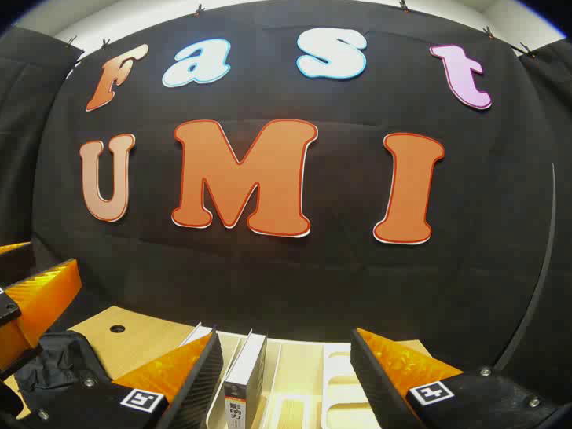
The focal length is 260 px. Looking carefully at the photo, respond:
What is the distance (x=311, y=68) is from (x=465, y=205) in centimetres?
54.6

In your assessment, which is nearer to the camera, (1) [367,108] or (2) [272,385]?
(2) [272,385]

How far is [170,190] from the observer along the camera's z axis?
0.603m

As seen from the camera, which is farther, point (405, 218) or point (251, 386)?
point (405, 218)

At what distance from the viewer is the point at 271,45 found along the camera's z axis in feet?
1.738

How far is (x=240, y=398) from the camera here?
220mm

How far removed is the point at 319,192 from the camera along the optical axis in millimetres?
557

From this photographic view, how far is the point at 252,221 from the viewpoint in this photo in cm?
58.6

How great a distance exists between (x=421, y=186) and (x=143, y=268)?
31.76 inches

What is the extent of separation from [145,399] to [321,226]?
1.750 feet

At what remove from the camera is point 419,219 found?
0.540 metres

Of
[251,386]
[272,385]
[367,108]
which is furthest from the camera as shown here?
[367,108]

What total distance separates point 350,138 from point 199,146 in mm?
354

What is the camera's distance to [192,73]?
561mm

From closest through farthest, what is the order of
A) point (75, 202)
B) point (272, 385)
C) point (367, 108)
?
point (272, 385), point (367, 108), point (75, 202)

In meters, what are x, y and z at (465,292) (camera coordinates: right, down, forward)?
(0.527, 0.243, 0.561)

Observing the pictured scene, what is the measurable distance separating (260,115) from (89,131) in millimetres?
606

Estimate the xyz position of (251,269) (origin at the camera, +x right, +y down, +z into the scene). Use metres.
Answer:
(-0.088, 0.158, 0.615)

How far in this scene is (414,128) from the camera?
51.4 cm

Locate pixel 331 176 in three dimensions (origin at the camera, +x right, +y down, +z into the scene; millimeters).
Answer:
(100, -97, 548)

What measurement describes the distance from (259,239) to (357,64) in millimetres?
563

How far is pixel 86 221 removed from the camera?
661 mm

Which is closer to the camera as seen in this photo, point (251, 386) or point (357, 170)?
point (251, 386)
